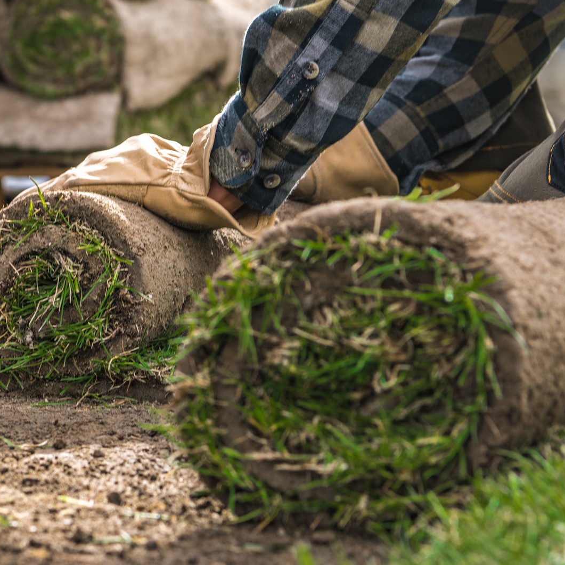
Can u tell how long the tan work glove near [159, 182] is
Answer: 0.22 metres.
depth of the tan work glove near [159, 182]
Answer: 1.30 metres.
